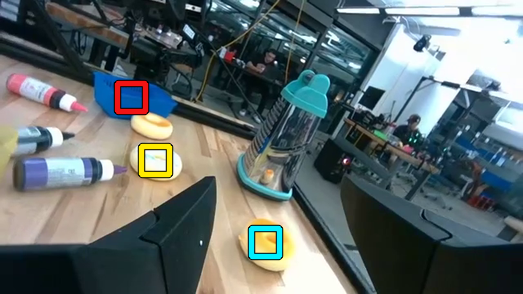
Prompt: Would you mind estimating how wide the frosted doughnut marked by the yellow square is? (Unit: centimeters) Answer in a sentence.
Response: A gripper closing on the frosted doughnut marked by the yellow square needs an opening of about 7.7 centimetres.

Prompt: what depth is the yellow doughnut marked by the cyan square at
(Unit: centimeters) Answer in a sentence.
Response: In this image, the depth of the yellow doughnut marked by the cyan square is roughly 35.5 centimetres.

